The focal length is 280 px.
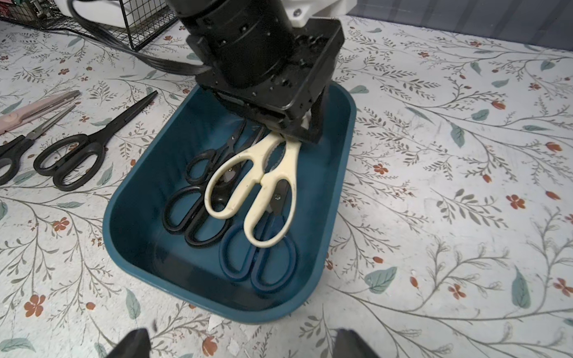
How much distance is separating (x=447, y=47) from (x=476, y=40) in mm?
56

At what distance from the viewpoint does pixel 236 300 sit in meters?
0.227

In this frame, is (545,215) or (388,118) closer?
(545,215)

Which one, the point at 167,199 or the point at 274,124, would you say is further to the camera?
the point at 167,199

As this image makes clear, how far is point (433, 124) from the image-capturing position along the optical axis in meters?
0.382

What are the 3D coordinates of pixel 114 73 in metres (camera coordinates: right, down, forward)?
(-0.273, -0.156, 0.405)

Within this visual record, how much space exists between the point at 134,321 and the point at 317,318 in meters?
0.150

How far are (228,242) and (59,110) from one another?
31.7 cm

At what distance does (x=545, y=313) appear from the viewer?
0.832 ft

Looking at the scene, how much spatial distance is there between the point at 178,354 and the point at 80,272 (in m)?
0.119

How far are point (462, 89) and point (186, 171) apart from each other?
38.9cm

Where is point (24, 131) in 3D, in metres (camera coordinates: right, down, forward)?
(-0.350, -0.060, 0.324)

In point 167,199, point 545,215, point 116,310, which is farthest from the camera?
point 545,215

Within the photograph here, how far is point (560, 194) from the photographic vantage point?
32.8 centimetres

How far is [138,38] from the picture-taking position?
0.450 metres

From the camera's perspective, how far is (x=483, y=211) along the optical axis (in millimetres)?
307

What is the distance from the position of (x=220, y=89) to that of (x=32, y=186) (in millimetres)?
263

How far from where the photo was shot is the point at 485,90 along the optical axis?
428 millimetres

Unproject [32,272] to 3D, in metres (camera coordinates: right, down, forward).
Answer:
(-0.235, 0.081, 0.222)

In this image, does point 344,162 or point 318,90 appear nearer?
point 318,90

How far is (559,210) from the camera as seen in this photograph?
0.316 meters

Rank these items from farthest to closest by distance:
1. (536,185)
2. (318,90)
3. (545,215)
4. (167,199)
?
(536,185)
(545,215)
(167,199)
(318,90)

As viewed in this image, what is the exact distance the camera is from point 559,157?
0.360m
